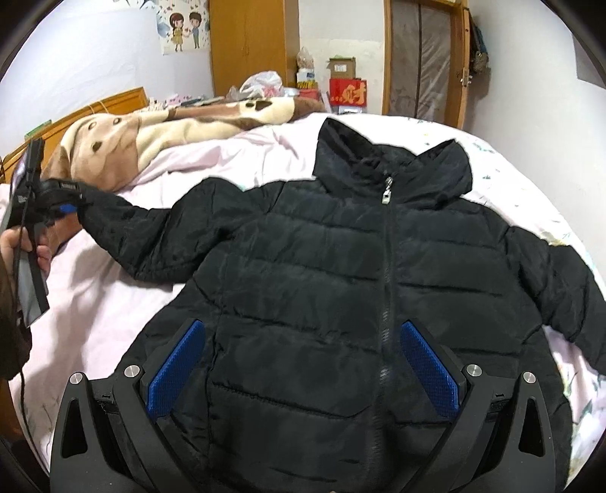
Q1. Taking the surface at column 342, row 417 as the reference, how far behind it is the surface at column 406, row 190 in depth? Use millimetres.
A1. 203 millimeters, approximately.

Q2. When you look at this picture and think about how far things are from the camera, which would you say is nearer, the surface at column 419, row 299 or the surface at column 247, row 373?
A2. The surface at column 247, row 373 is nearer the lens.

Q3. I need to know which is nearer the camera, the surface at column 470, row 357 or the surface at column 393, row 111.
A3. The surface at column 470, row 357, by the look of it.

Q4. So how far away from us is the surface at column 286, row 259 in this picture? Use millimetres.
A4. 273 millimeters, roughly.

